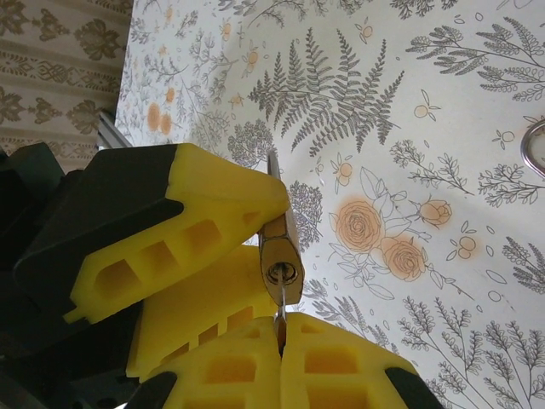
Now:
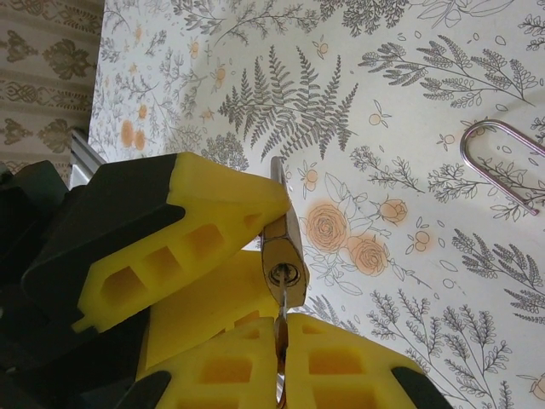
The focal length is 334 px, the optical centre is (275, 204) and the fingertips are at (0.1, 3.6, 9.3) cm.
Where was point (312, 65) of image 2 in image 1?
[353, 49]
